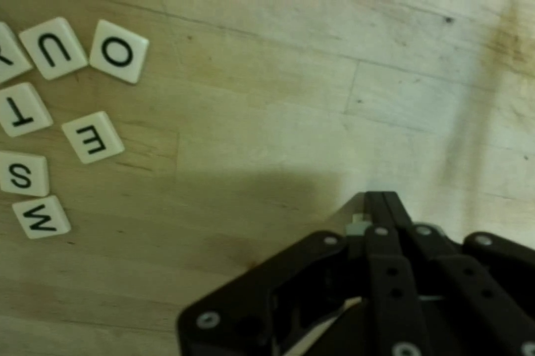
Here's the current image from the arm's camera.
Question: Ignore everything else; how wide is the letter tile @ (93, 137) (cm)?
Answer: 2.0 centimetres, roughly.

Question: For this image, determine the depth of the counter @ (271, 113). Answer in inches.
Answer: Approximately 6.2 inches.

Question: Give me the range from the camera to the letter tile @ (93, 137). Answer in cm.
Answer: Approximately 15.4 centimetres.

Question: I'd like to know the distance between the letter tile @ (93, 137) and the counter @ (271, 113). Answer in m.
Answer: Around 0.076 metres, point to point.

